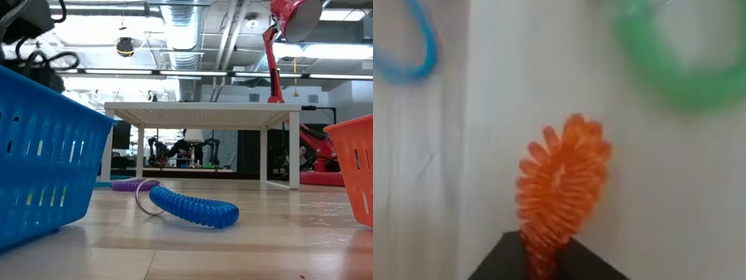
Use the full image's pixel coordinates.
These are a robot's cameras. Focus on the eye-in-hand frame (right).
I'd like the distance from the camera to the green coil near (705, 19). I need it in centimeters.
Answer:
About 12.3 cm.
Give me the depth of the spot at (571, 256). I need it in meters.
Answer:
0.089 m, roughly.
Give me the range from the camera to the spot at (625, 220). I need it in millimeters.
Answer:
It's 117 mm away.
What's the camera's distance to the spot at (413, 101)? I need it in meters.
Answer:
0.114 m from the camera.
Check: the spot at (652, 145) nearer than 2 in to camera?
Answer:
no
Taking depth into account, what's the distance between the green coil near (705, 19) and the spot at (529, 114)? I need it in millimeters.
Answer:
That's roughly 53 mm.
